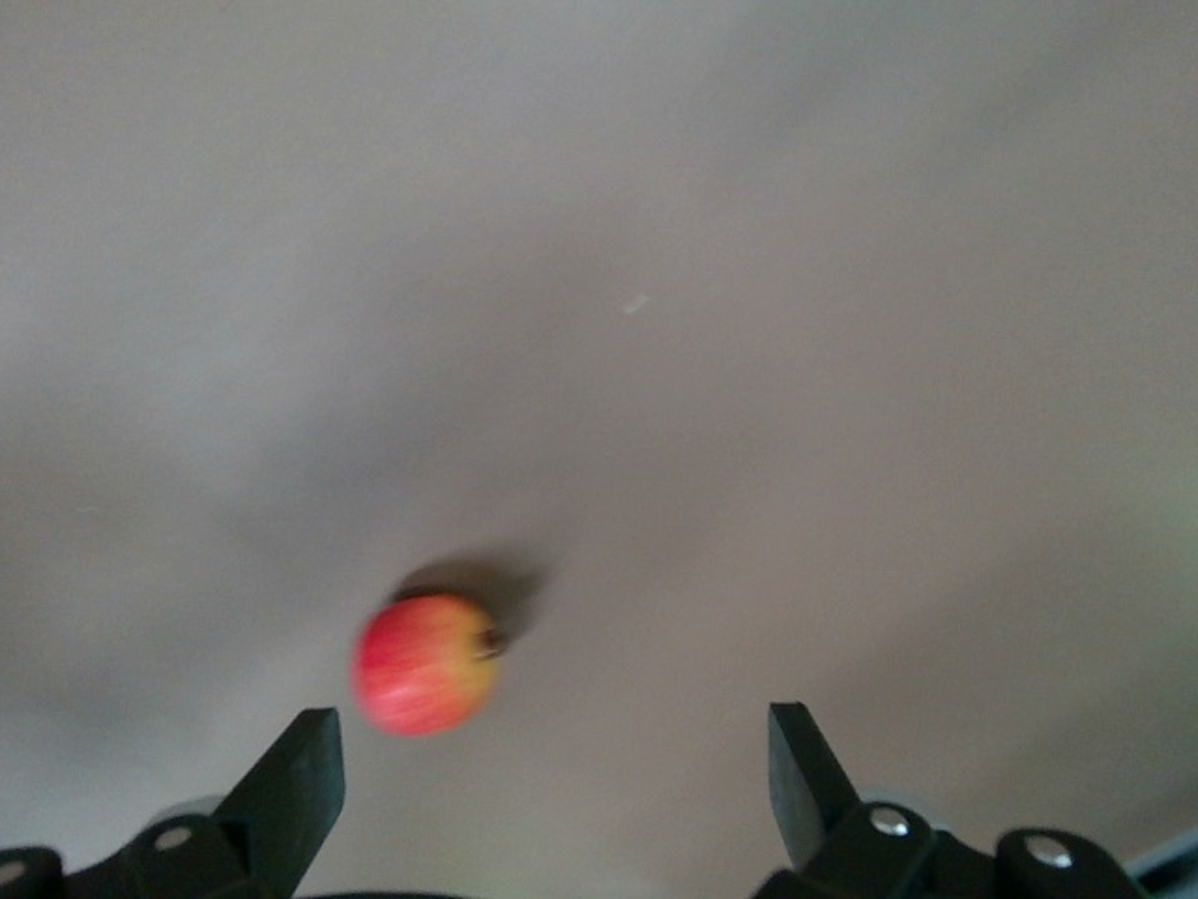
The width across the red fruit works out to 7.9 cm.
